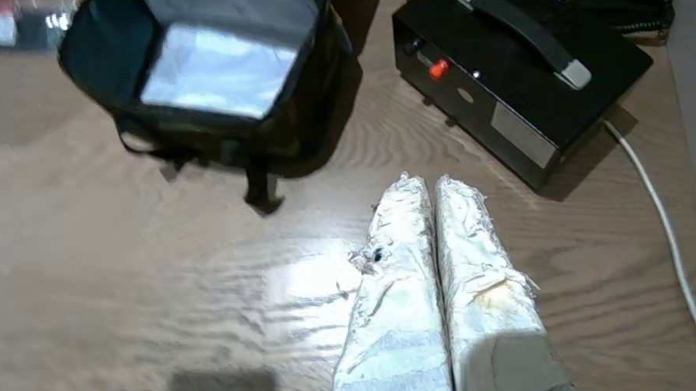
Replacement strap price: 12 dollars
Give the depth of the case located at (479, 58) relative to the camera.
Approximately 60.9 cm
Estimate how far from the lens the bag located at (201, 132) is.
Approximately 64.1 cm
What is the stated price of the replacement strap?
12 dollars
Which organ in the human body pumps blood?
The heart
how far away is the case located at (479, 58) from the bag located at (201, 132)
Approximately 35.6 cm
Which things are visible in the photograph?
An open bag, a black box with a handle, a pale cable and two wrapped gripper jaws are visible.
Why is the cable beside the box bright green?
It is not green; it is white.
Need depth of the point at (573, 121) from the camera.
Approximately 56.5 cm
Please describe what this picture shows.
A gripper with two jaws wrapped in worn, silvery material is held above a wood-grain surface, with an open dark bag and a black box with a carrying handle nearby.
